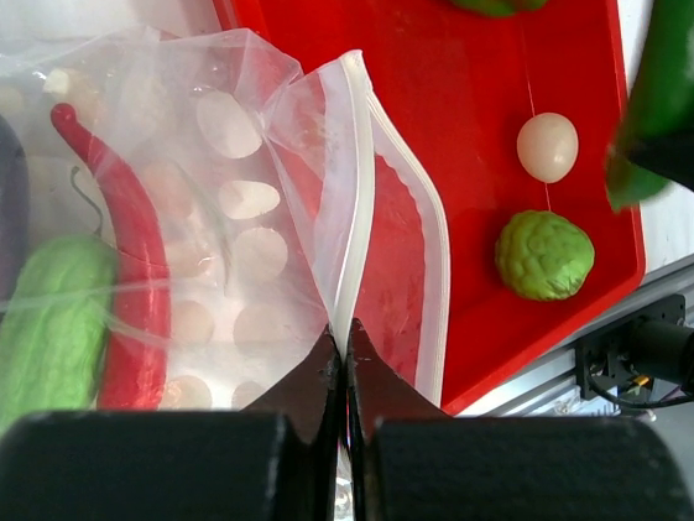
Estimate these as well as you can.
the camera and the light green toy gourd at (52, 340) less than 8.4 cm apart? no
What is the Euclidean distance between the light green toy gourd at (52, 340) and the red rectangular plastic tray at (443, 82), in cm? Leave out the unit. 30.8
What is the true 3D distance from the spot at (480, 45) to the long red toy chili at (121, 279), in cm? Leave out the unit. 31.7
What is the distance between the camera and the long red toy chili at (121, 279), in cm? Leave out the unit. 22.4
